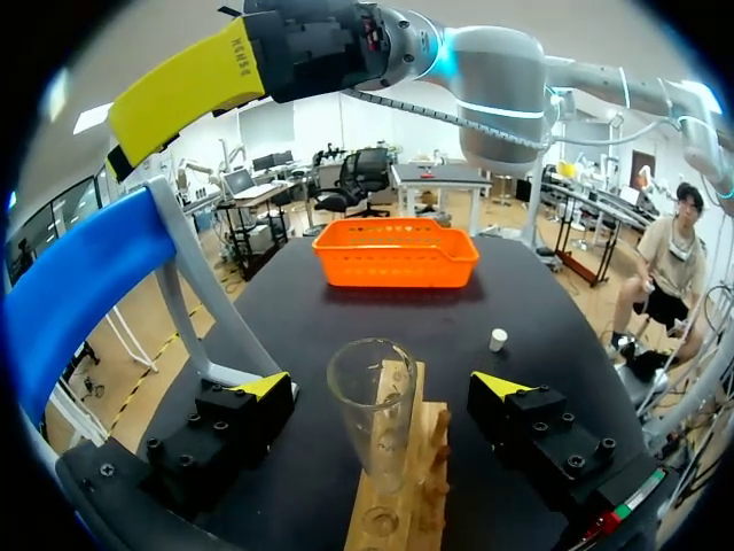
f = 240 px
Question: How far is the spot at x=453, y=454 from me, looking through this camera?
Answer: 19.6 centimetres

Question: How far is the spot at x=499, y=288 from me, looking through this camera?
Answer: 43.0 centimetres

Question: How far is the spot at x=514, y=261 from me, looking through this camera?
Answer: 51.9 centimetres

Question: How far is the spot at x=418, y=321 from me, looking through this camera?
Answer: 36.9 centimetres

Question: How far is the spot at x=455, y=136 from me, looking through this camera?
Answer: 415.5 centimetres

Question: How far is the spot at x=296, y=363 from me, looking through this camera?
Answer: 31.0 centimetres

Question: Determine whether the spot at x=337, y=471 is located at a distance greater than 15 centimetres from the camera.
Answer: Yes

